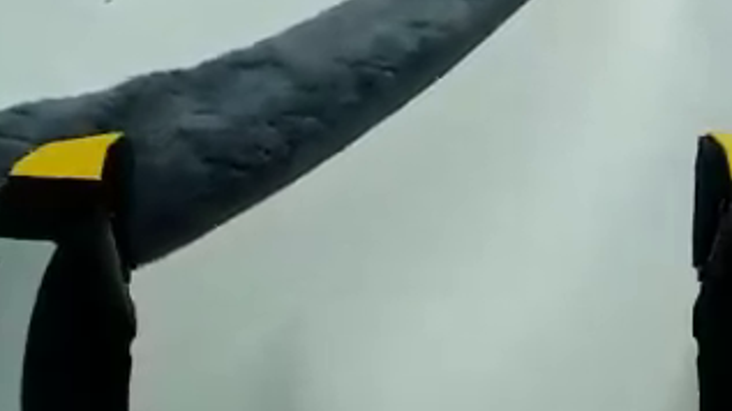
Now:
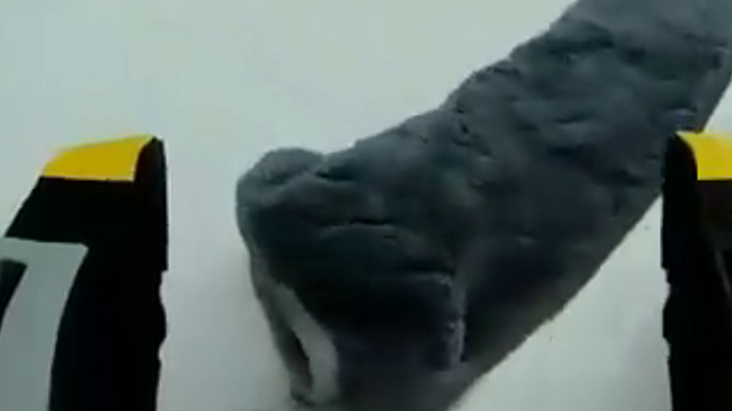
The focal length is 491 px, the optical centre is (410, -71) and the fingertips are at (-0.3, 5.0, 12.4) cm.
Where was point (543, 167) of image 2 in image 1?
[169, 141]
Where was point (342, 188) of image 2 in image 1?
[18, 119]
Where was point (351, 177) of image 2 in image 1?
[25, 114]
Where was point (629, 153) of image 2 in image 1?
[237, 145]
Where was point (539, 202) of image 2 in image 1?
[157, 166]
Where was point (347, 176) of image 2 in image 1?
[24, 113]
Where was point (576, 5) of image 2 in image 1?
[282, 33]
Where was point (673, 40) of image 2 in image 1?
[322, 62]
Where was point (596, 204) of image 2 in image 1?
[196, 174]
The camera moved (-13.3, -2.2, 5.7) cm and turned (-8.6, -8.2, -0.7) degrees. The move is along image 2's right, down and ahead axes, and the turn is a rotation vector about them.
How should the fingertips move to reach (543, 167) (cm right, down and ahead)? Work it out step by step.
Match in image 1: (169, 141)
Lens distortion: too large to triangulate
Depth: about 15.9 cm
Right of the camera: about 4.8 cm
Down from the camera: about 8.7 cm
From the fingertips = (right, down, depth) - fingertips = (4.8, 8.7, 15.9) - (-0.3, 5.0, 12.4) = (5.1, 3.7, 3.5) cm
Would the fingertips close on that exact spot? no
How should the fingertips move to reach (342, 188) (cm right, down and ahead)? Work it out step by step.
Match in image 1: (18, 119)
Lens distortion: too large to triangulate
Depth: about 13.8 cm
Right of the camera: about -2.1 cm
Down from the camera: about 8.1 cm
From the fingertips = (right, down, depth) - fingertips = (-2.1, 8.1, 13.8) - (-0.3, 5.0, 12.4) = (-1.8, 3.1, 1.4) cm
Would the fingertips close on that exact spot? no
